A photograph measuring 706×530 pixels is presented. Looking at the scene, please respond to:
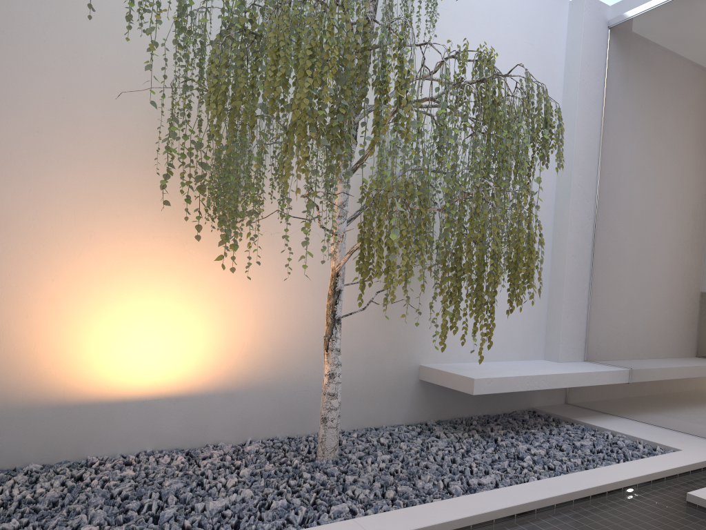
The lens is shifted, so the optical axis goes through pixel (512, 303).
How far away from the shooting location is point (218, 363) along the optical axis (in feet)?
10.8

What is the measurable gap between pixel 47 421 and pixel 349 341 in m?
1.56

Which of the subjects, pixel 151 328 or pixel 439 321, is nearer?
pixel 151 328

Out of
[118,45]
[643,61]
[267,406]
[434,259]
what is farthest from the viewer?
[643,61]

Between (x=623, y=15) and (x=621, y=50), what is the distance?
0.89 feet

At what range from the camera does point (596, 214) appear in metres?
4.82

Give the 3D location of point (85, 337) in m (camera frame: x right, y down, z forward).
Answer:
(-2.15, 0.16, 2.91)

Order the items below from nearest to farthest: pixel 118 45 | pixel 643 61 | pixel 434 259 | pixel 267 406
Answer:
pixel 118 45 < pixel 267 406 < pixel 434 259 < pixel 643 61

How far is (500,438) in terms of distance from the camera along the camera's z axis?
12.5 ft

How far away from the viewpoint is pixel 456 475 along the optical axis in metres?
3.02

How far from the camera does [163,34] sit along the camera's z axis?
9.97 ft

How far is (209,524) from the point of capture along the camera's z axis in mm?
2212

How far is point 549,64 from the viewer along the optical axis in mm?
4688

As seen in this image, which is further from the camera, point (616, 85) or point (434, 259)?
point (616, 85)

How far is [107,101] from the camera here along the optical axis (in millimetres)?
2908

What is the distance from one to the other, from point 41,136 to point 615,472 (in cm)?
330

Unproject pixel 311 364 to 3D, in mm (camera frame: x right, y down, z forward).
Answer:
(-1269, 377, 3621)

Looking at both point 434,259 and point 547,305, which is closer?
point 434,259

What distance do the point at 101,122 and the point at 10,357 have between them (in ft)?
3.95

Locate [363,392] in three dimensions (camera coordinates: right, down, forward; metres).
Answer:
(-1.00, 0.58, 3.85)

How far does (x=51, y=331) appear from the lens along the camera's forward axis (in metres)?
2.82

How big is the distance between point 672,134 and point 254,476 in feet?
11.4

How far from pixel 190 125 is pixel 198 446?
1.77 metres
